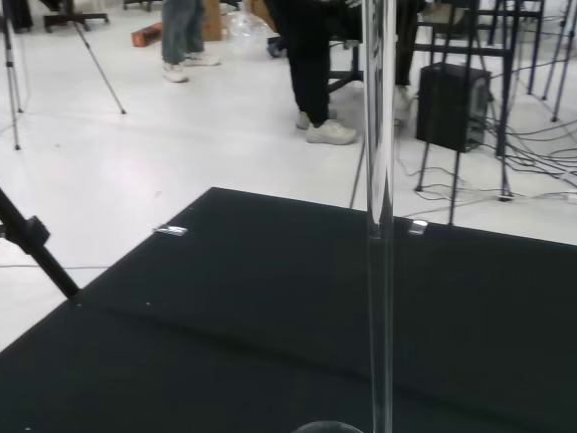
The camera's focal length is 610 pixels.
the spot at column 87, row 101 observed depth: 388.7 centimetres
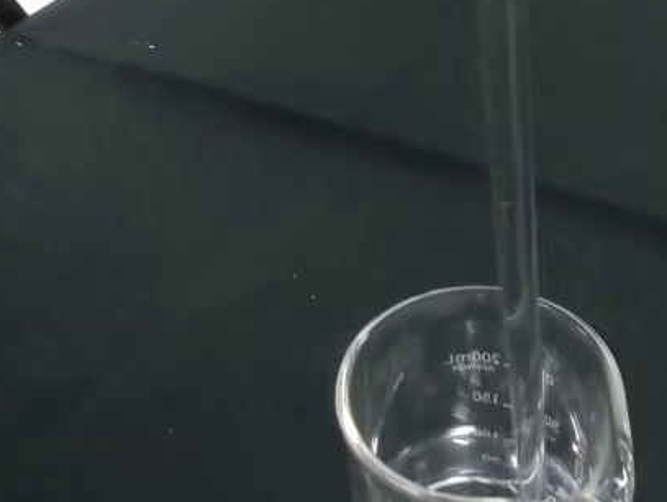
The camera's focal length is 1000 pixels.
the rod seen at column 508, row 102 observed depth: 48.1 centimetres
